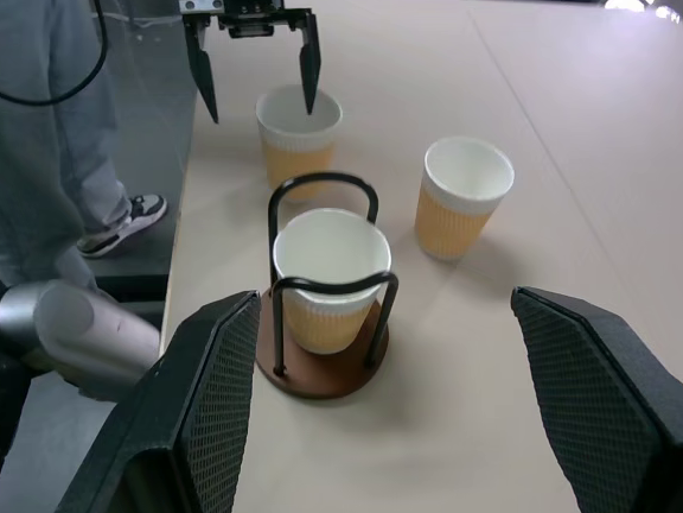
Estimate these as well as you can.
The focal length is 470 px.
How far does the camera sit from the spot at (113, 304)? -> 51.7 cm.
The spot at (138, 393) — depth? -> 6.6 cm.
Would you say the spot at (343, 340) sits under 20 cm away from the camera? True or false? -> False.
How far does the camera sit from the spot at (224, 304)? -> 9.1 cm.
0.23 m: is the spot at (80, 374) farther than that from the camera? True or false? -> True.
